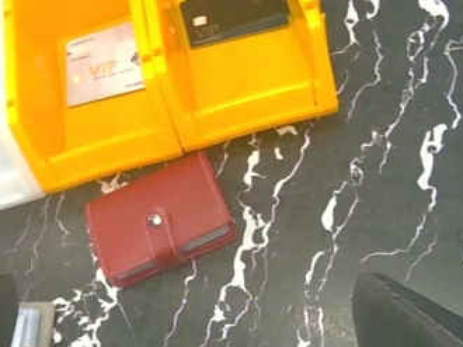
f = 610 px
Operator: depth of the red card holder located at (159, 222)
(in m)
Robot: 0.454 m.
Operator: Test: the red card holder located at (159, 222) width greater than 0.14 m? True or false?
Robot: False.
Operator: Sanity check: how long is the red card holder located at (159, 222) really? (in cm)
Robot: 10.6 cm.
